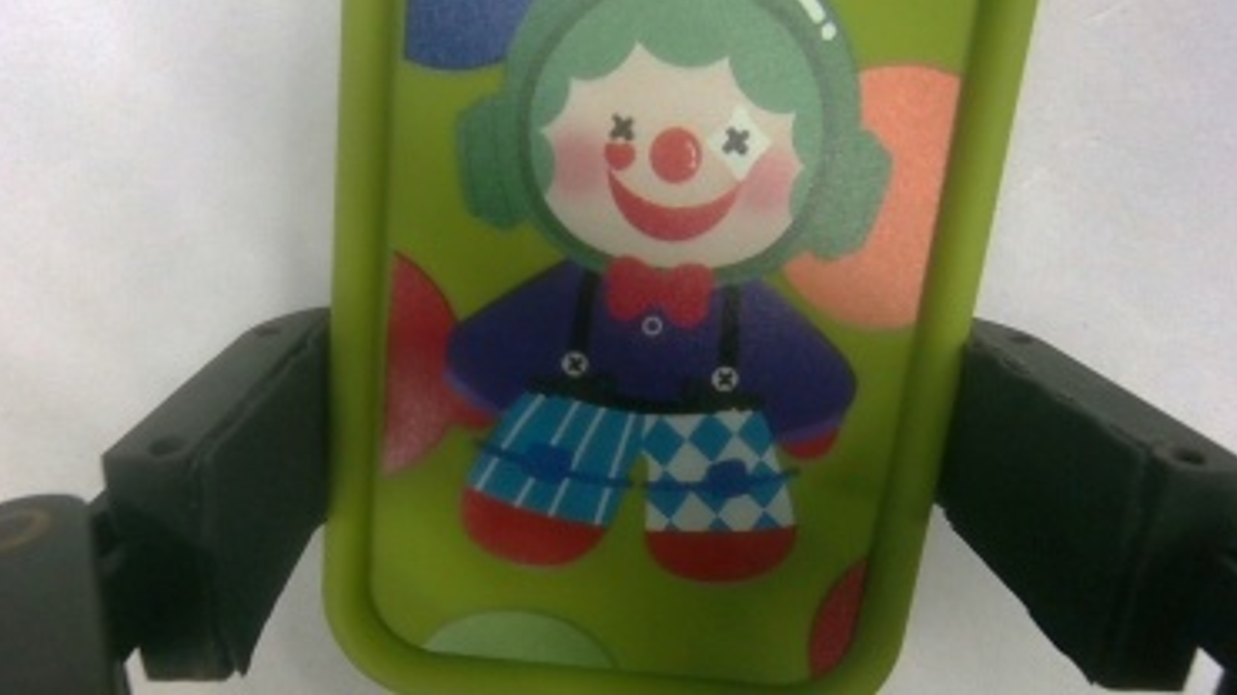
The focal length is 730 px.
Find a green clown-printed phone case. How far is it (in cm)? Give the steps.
Location: (683, 85)
Edge pixels: (340, 285), (971, 296)
Apparent span = √((971 - 340)² + (296 - 285)²) = 631 px
Actual span ≈ 6.8 cm
Depth = focal length × actual span / apparent span = 730 × 6.8 / 631 = 7.9 cm
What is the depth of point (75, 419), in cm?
10.5
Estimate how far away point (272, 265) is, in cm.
10.0
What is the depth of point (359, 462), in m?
0.083
